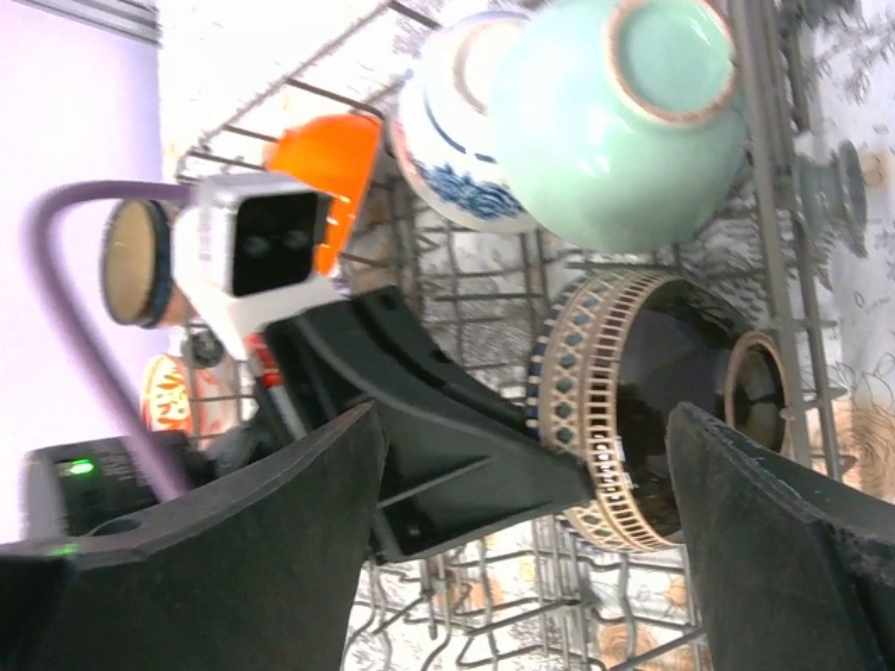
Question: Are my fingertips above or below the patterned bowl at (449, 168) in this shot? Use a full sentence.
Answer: The fingertips appear below the patterned bowl at (449, 168) in the shot.

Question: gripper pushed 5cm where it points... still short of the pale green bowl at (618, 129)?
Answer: Yes

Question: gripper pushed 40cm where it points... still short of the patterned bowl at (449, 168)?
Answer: No

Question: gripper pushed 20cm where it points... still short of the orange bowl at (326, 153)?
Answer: Yes

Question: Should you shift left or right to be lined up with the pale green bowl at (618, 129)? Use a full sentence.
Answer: Aligning the TCP with the pale green bowl at (618, 129) requires a shift to the right.

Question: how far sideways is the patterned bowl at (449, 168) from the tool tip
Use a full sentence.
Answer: To line the gripper up with the patterned bowl at (449, 168), it needs to move 0.036m left.

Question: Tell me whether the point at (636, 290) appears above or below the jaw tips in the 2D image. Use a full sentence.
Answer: The point at (636, 290) appears above the jaw tips in the 2D image.

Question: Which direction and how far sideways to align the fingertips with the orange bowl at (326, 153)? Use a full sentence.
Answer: Laterally, the orange bowl at (326, 153) lies away from the gripper tips by 0.124m left.

